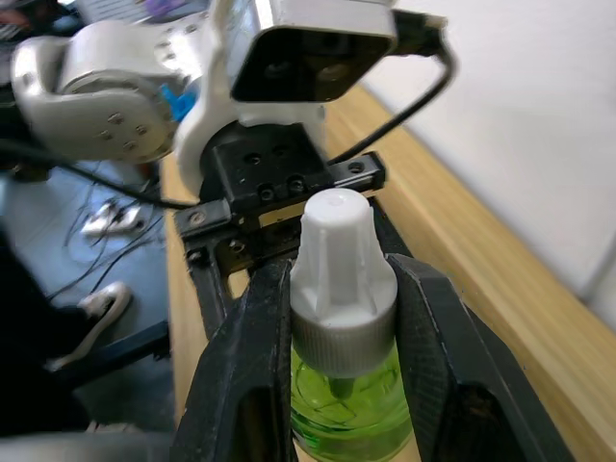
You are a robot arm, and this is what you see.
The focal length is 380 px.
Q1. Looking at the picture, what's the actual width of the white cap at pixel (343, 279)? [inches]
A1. 0.9

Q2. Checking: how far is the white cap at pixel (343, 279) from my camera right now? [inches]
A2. 3.1

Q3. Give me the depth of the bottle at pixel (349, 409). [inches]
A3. 3.9

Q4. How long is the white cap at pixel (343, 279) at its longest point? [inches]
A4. 1.7

